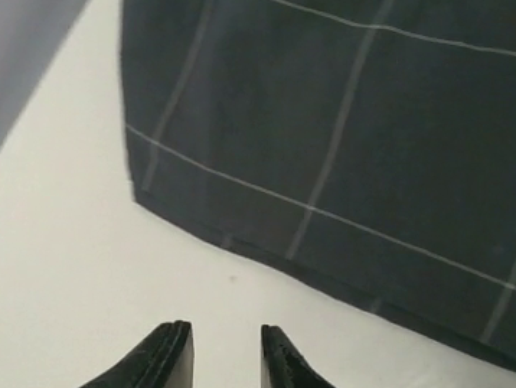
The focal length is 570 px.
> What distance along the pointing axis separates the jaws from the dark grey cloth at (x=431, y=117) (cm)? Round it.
roughly 12cm
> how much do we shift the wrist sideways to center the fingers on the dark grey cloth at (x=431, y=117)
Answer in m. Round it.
right: 0.08m
